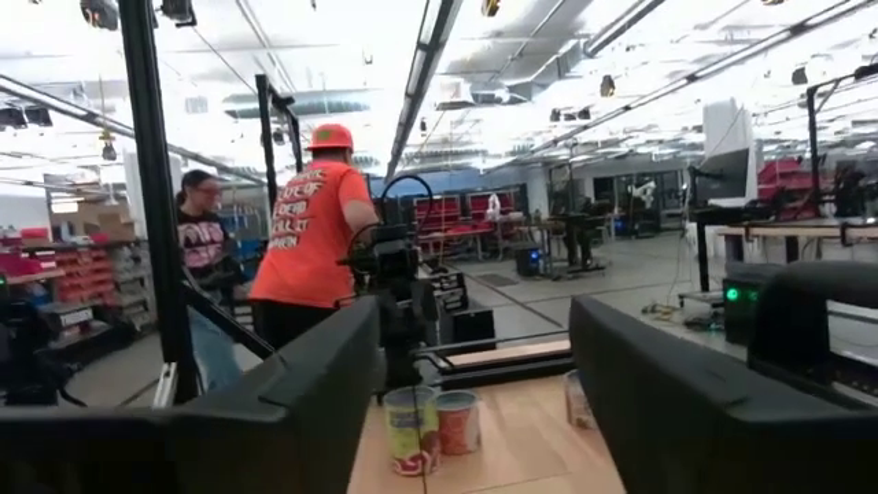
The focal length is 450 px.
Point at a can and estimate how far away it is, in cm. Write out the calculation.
Location: (409, 402)
Edges: (389, 433), (438, 429)
Apparent span = sqrt((438 - 389)**2 + (433 - 429)**2) = 49 px
Actual span ~ 5.7 cm
Depth = focal length * actual span / apparent span = 450 * 5.7 / 49 = 52.3 cm
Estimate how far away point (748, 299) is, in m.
2.830
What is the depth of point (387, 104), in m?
4.973
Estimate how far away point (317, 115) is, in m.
4.921
